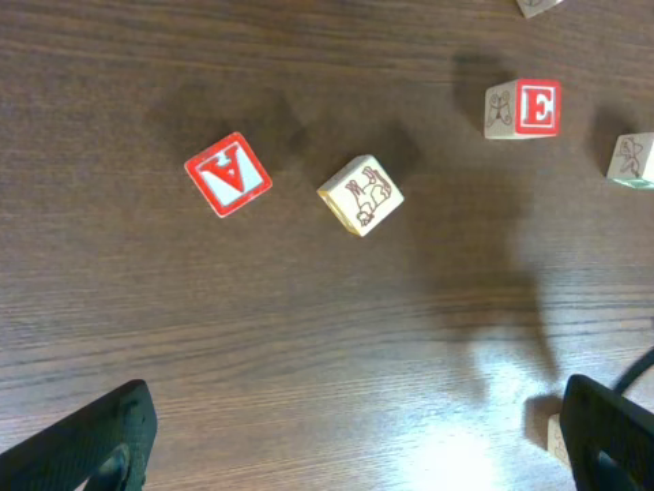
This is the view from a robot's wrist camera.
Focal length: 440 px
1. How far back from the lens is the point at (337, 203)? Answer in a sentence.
The distance between the lens and the point at (337, 203) is 22.4 cm.
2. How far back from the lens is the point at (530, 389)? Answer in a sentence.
The distance between the lens and the point at (530, 389) is 30.6 cm.
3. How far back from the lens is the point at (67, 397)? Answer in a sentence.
The distance between the lens and the point at (67, 397) is 23.9 cm.
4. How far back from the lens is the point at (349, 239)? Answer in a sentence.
The distance between the lens and the point at (349, 239) is 26.0 cm.
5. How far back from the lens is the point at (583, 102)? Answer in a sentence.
The distance between the lens and the point at (583, 102) is 28.2 cm.
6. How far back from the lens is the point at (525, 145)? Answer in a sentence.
The distance between the lens and the point at (525, 145) is 27.7 cm.
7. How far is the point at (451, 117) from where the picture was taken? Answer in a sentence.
The image puts the point at (451, 117) at a depth of 26.3 cm.
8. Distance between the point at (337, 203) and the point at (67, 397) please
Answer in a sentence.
As the crow flies, the point at (337, 203) to the point at (67, 397) is 17.3 cm.
